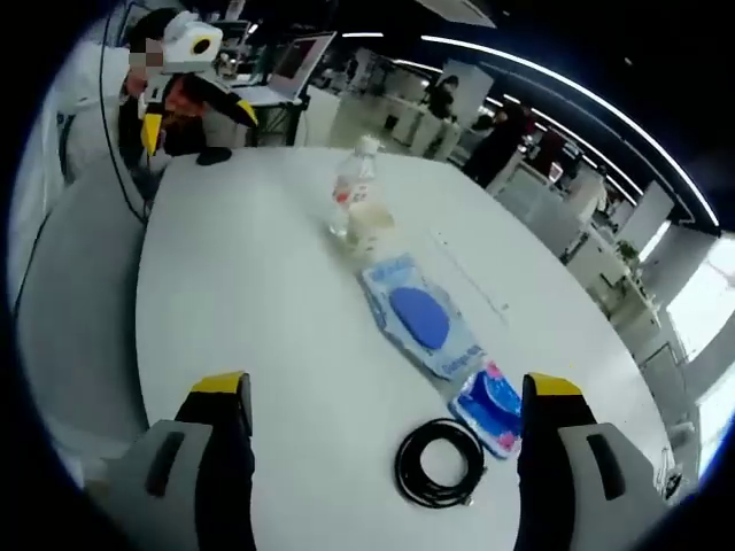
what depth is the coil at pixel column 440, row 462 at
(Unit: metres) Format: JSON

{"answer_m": 0.207}

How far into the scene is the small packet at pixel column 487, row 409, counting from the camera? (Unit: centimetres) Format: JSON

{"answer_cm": 26.3}

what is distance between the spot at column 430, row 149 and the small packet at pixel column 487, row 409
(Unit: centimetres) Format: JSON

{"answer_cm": 375.2}

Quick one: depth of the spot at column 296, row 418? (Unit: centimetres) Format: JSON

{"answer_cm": 20.5}

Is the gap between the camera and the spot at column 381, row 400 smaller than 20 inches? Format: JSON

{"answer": true}

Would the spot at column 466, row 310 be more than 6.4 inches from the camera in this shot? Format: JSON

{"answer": true}

